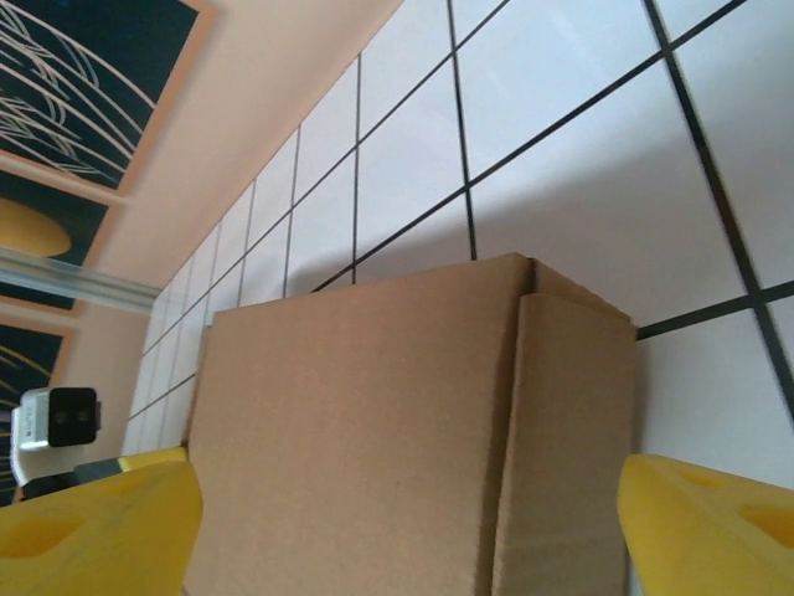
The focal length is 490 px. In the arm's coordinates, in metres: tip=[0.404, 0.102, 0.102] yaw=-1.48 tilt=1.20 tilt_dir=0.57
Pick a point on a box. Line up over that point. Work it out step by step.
Box: at (417, 435)
Going straight down, the gripper lands at: (544, 500)
Gap right in the picture ≈ -0.033 m
Gap up in the picture ≈ 0.021 m
Picture right, in the arm's axes = (cos(yaw), sin(yaw)) = (cos(-1.48), sin(-1.48)) = (0.091, -0.996)
Picture up, in the arm's axes = (-sin(yaw), cos(yaw)) = (0.996, 0.091)
Move = gap right × picture right + gap up × picture up = -0.033 × (0.091, -0.996) + 0.021 × (0.996, 0.091) = (0.018, 0.035) m
Goal = tip + move = (0.404, 0.102) + (0.018, 0.035) = (0.422, 0.137) m
Length of the move = √(0.018² + 0.035²) = 0.039 m
Lined up before moving (within 0.02 m)? 0.039 ≥ 0.02, so no
